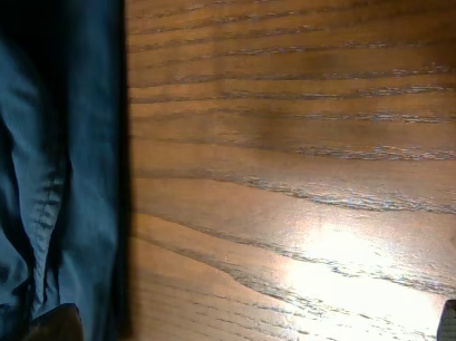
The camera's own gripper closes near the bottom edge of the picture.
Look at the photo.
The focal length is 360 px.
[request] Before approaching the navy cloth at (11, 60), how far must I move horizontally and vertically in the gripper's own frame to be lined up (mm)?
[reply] 114 millimetres to the left and 61 millimetres up
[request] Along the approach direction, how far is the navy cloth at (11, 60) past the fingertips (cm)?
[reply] ~10.4 centimetres
